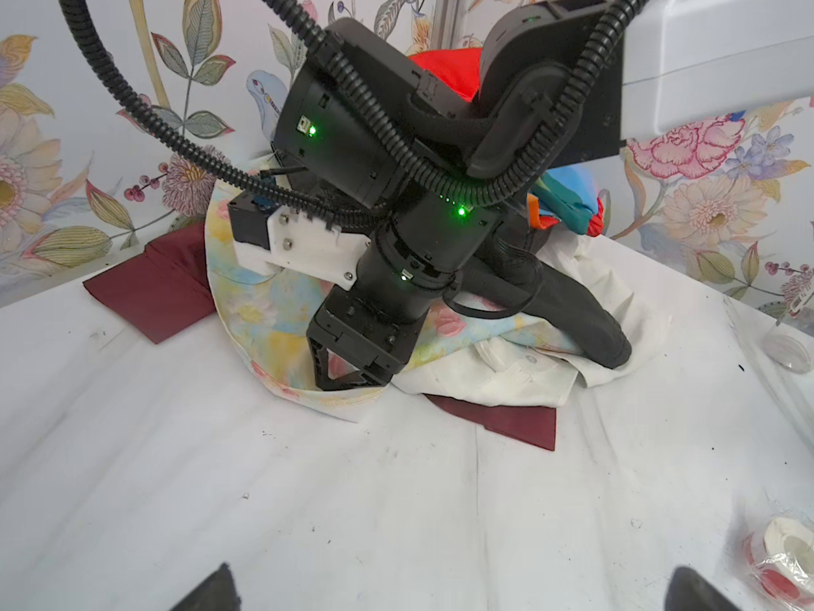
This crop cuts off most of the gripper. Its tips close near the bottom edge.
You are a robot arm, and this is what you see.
Is the cloth @ (154, 287) less than 0.3 m from the gripper's fingertips?
No
